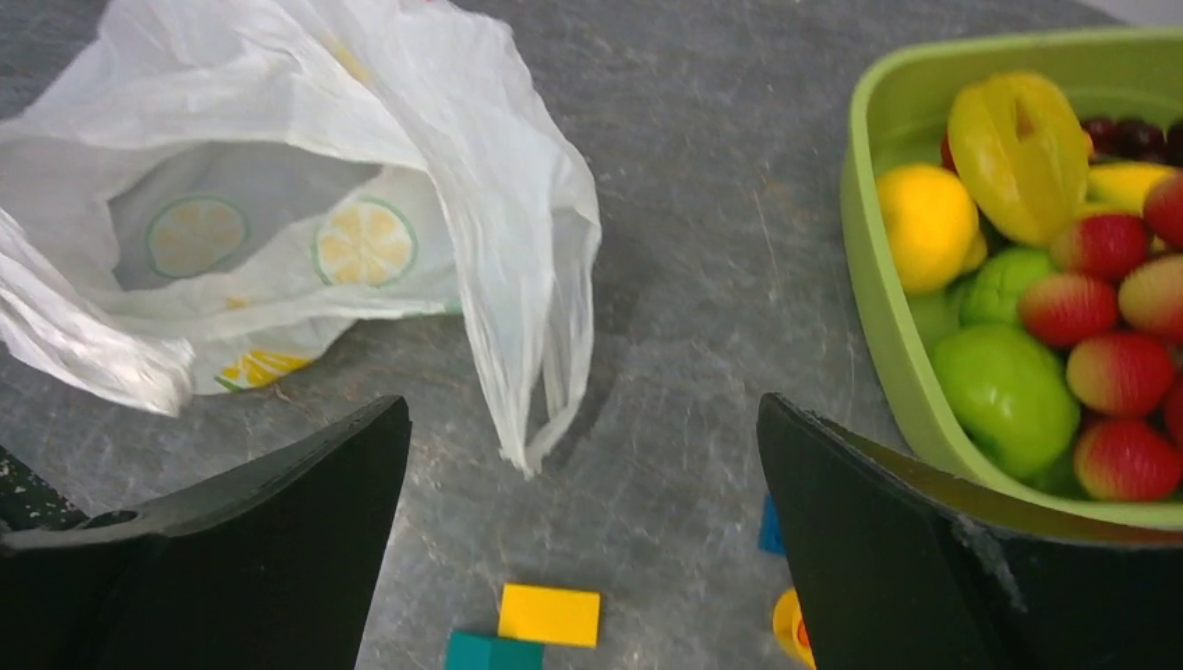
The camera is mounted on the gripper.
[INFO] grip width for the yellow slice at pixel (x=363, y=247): 5.5 cm.
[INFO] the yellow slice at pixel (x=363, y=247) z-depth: 33.4 cm.
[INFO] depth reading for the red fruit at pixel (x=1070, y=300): 28.3 cm.
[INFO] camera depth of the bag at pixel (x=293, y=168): 41.4 cm.
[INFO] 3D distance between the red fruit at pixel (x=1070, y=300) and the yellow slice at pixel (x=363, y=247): 35.9 cm.
